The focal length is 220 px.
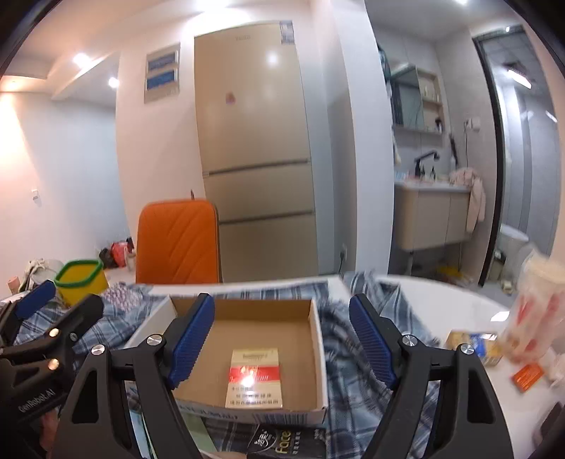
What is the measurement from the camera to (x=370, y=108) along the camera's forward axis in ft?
3.13

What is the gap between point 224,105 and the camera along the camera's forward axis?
85.8cm

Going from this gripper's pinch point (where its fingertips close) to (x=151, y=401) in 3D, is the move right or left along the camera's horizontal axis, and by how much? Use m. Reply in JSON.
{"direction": "left", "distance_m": 0.040}

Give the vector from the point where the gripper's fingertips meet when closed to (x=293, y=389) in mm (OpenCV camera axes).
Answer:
(12, 135, 74)

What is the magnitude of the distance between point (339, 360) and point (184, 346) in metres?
0.23

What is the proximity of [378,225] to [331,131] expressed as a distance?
0.72m

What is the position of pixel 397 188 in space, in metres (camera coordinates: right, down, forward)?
(0.721, -0.313, 1.206)

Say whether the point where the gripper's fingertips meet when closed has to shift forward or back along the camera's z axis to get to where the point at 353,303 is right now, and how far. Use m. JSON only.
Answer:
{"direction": "back", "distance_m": 0.023}

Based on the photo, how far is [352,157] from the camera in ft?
3.59

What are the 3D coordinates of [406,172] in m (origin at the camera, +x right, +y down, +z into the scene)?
(1.003, -0.528, 1.493)

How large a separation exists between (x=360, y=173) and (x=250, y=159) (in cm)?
57.4

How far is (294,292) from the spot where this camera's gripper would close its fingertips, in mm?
286

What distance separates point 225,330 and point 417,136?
190.6 centimetres

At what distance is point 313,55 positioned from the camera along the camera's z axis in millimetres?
1194

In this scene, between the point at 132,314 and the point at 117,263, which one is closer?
the point at 132,314

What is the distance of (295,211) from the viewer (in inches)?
41.14

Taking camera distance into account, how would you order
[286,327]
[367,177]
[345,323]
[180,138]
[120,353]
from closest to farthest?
1. [120,353]
2. [345,323]
3. [286,327]
4. [367,177]
5. [180,138]

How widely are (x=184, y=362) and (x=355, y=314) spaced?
0.276 ft

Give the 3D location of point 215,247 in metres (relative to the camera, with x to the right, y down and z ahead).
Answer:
(-0.149, 0.021, 0.470)

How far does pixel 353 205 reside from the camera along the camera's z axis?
3.891ft

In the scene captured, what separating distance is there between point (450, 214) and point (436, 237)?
0.19m

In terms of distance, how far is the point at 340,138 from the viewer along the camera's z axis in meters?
1.21

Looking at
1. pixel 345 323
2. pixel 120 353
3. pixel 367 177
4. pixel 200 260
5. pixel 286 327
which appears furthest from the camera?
pixel 367 177

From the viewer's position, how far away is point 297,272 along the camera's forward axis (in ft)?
3.78

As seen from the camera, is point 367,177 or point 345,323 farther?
point 367,177

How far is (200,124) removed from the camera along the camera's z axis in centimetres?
88.1
